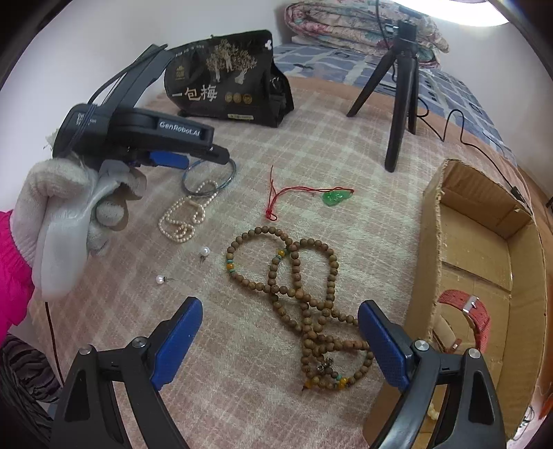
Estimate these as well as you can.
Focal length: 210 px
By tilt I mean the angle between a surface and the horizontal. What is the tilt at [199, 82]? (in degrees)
~80°

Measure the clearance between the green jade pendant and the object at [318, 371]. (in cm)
~4.5 cm

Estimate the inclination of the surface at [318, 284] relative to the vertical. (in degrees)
~90°

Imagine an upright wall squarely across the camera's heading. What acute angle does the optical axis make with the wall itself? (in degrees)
~32°

